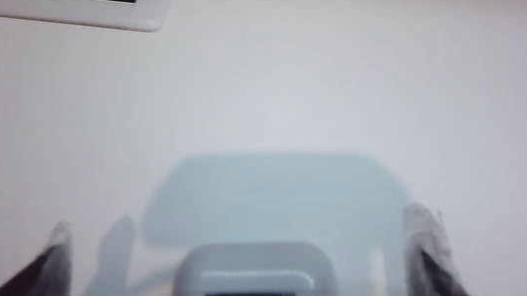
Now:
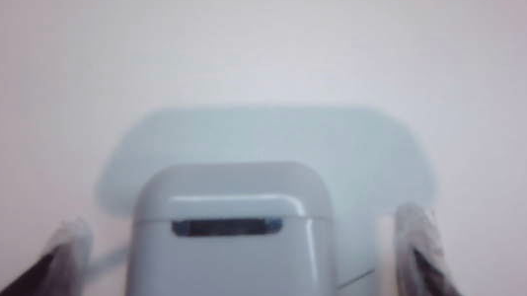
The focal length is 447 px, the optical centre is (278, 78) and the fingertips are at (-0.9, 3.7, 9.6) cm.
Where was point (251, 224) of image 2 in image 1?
out of view
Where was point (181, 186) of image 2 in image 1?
[213, 263]
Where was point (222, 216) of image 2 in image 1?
[246, 291]
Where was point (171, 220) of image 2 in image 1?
[204, 293]
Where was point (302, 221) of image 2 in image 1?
[313, 294]
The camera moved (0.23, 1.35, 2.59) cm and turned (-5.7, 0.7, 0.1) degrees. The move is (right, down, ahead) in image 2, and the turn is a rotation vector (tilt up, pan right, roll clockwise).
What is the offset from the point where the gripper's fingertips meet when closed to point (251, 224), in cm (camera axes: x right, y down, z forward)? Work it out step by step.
In image 1: out of view, so can't triangulate
Depth by eye ≈ 9.3 cm
Right of the camera = (x - centre x) × depth / focal length = (251 - 278) × 9.3 / 447 = -0.6 cm
Down from the camera = (y - centre y) × depth / focal length = (224 - 78) × 9.3 / 447 = 3.0 cm
Offset = (right, down, depth) - fingertips = (-0.6, 3.0, 9.3) - (-0.9, 3.7, 9.6) = (0.3, -0.7, -0.3) cm
Would closing now pinch that exact spot? yes
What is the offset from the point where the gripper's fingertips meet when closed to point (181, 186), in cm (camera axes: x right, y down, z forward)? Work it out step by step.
In image 1: (213, 263)
Lens distortion: small
Without the rotation = (213, 263) rotated by (5.7, -0.7, -0.1) degrees = (210, 213)
Parallax in x = 210 - 181 = 29 px
Pixels from centre = 210 - 278 = -68 px
Depth = (focal length × move right - pixels from centre × move ahead) / parallax = (447 × 0.23 - (-68) × 2.59) / 29 = (102.81 - (-176.12)) / 29 = 278.93 / 29 = 9.6 cm
Right of the camera = (x - centre x) × depth / focal length = (181 - 278) × 9.6 / 447 = -2.1 cm
Down from the camera = (y - centre y) × depth / focal length = (186 - 78) × 9.6 / 447 = 2.3 cm
Offset = (right, down, depth) - fingertips = (-2.1, 2.3, 9.6) - (-0.9, 3.7, 9.6) = (-1.2, -1.4, 0.0) cm
Would closing now pinch that exact spot? maybe
